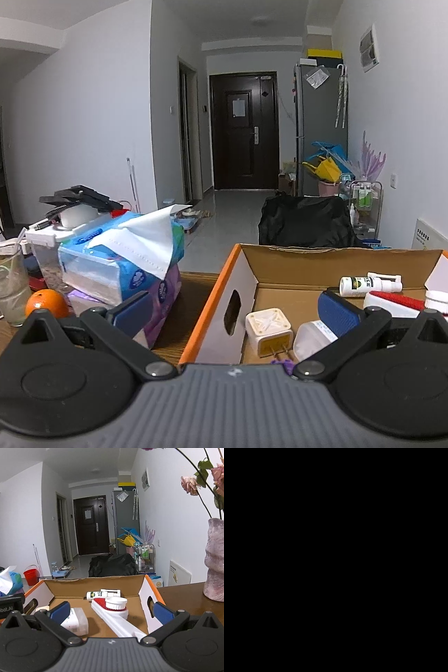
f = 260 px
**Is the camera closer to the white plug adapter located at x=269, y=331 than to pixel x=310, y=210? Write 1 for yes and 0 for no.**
1

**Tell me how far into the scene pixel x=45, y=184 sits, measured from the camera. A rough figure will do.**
Approx. 2.8 m

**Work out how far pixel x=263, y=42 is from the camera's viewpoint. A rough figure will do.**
Approx. 3.5 m

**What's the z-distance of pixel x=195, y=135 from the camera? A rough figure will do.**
Approx. 3.8 m

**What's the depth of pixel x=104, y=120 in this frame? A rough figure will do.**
Approx. 2.4 m

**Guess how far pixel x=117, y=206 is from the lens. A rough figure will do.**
Approx. 0.4 m

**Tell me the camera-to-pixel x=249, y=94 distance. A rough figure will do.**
Approx. 4.1 m

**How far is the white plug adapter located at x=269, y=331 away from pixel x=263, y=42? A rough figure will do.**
Approx. 4.6 m

